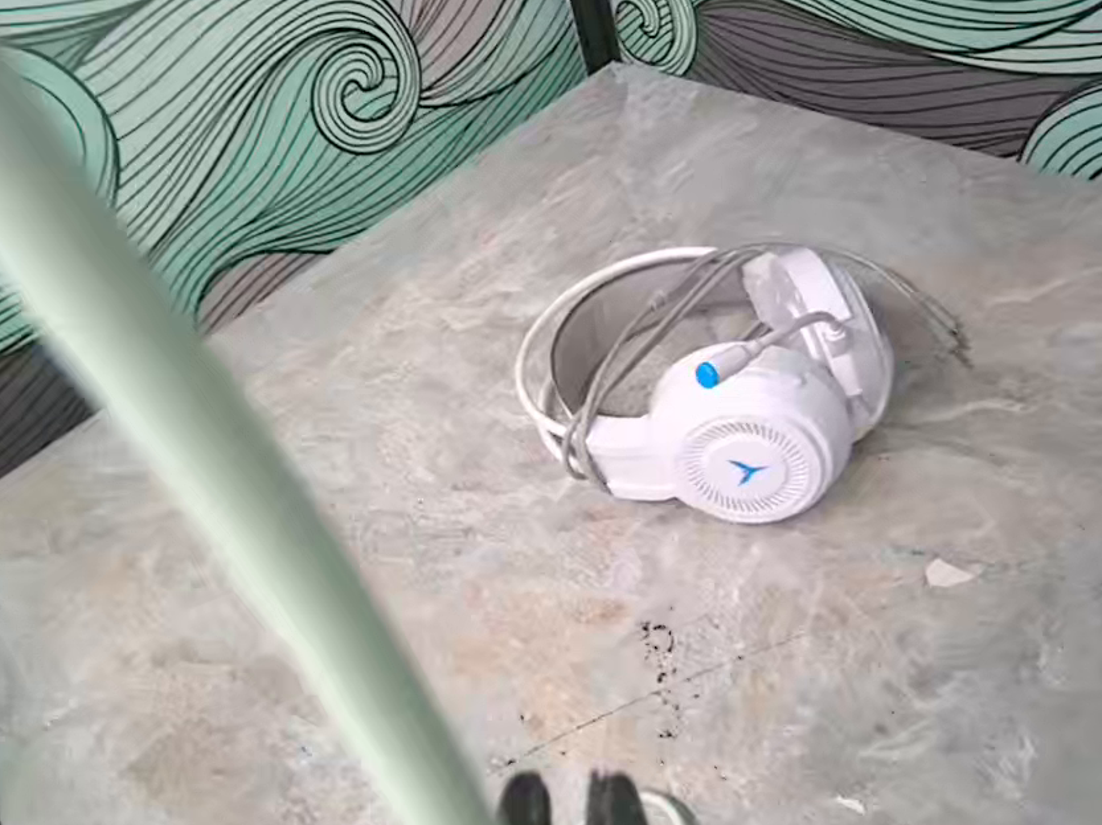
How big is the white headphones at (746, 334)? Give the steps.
Actual span ≈ 16.0 cm
Edges: (605, 485), (824, 253)
Span in pixels = √((824 - 605)² + (485 - 253)²) = 319 px
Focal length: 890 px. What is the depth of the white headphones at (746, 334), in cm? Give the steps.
Distance from the camera = focal length · actual span / span in pixels = 890 · 16.0 / 319 = 44.6 cm
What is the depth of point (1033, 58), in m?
0.619
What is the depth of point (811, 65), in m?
0.768
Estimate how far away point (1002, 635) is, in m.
0.395
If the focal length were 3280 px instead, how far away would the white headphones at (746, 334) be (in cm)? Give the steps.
Distance from the camera = focal length · actual span / span in pixels = 3280 · 16.0 / 319 = 164.5 cm
